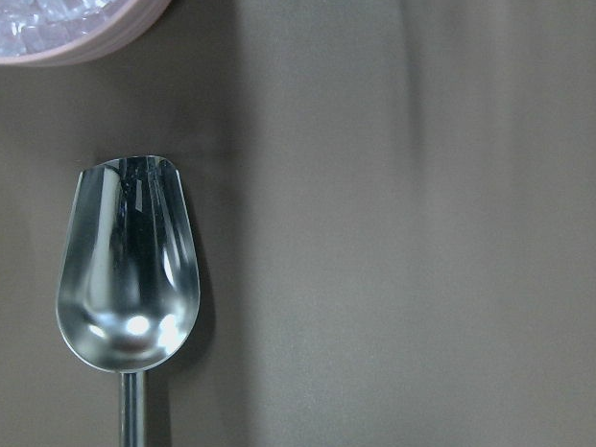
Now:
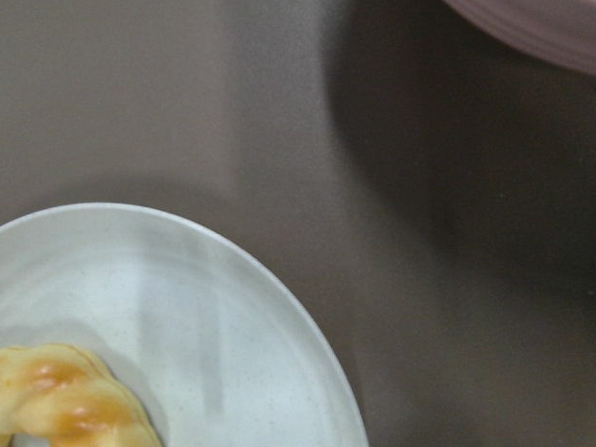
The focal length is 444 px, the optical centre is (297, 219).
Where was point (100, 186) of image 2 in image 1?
out of view
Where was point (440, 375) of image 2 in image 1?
[9, 202]
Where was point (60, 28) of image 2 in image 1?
out of view
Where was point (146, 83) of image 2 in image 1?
out of view
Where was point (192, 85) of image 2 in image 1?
out of view
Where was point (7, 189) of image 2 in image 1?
out of view
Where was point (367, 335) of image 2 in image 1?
out of view
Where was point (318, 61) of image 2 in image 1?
out of view
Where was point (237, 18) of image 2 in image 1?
out of view
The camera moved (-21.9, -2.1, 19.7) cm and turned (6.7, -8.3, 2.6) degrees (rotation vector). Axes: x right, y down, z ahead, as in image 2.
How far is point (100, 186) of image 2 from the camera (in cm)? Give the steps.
Same point in image 1: out of view, so can't triangulate
Estimated depth ≈ 19.0 cm
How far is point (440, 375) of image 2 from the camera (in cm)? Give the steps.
Same point in image 1: (9, 202)
Lens distortion: small
With the camera's turn undone = (9, 202) rotated by (-6.7, 8.3, -2.6) degrees = (93, 264)
Shift in x = 93 − 440 = -347 px
Pixels from centre = 93 − 297 = -204 px
Depth = (focal length × move right − pixels from centre × move ahead) ÷ shift = (444 × (-21.9) − (-204) × 19.7) ÷ (-347) = (-9723.6 − (-4018.8)) ÷ (-347) = -5704.8 ÷ (-347) = 16.4 cm
